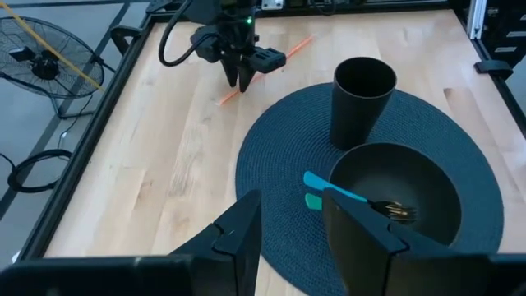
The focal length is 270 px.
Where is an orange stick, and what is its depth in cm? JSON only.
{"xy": [307, 40], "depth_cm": 59.2}
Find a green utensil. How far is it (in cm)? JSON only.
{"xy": [313, 201], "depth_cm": 28.8}
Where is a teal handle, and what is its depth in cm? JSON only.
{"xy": [313, 181], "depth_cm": 30.6}
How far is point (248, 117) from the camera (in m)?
0.489
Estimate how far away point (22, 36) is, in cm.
137.4
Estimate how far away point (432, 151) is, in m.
0.415
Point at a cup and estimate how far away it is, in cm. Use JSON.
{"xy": [364, 83], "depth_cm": 37.4}
